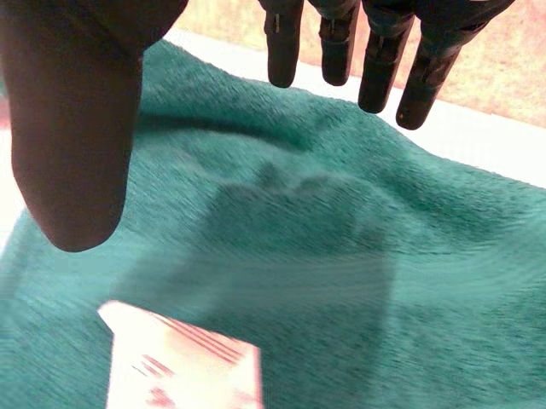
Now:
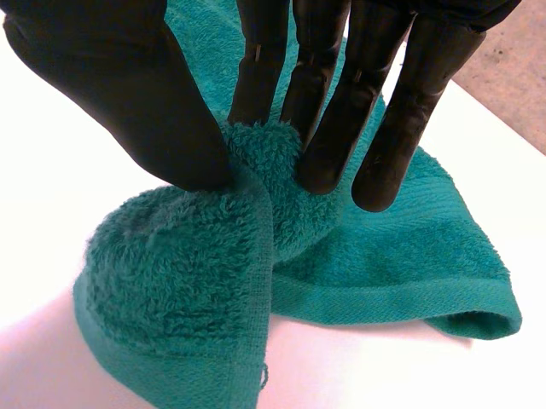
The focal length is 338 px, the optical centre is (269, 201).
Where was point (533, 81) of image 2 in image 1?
[494, 68]
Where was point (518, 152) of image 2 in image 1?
[519, 134]
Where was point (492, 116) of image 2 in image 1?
[473, 111]
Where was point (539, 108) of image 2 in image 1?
[511, 89]
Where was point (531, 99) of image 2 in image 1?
[499, 84]
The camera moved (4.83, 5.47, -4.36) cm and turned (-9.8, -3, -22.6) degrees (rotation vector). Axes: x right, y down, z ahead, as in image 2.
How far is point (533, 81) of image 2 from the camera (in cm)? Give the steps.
Same point in image 1: (494, 68)
Lens distortion: small
Without the rotation = (494, 68) rotated by (9.8, 3, 22.6) degrees = (586, 105)
Parallax in x = 586 − 533 = 53 px
Pixels from centre = 586 − 269 = 317 px
Depth = (focal length × move right − pixels from centre × move ahead) ÷ parallax = (338 × 4.83 − 317 × (-4.36)) ÷ 53 = (1632.54 − (-1382.12)) ÷ 53 = 3014.66 ÷ 53 = 56.9 cm
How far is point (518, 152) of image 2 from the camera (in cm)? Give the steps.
Same point in image 1: (519, 134)
Lens distortion: small
Without the rotation = (519, 134) rotated by (9.8, 3, 22.6) degrees = (573, 183)
Parallax in x = 573 − 518 = 55 px
Pixels from centre = 573 − 269 = 304 px
Depth = (focal length × move right − pixels from centre × move ahead) ÷ parallax = (338 × 4.83 − 304 × (-4.36)) ÷ 55 = (1632.54 − (-1325.44)) ÷ 55 = 2957.98 ÷ 55 = 53.8 cm
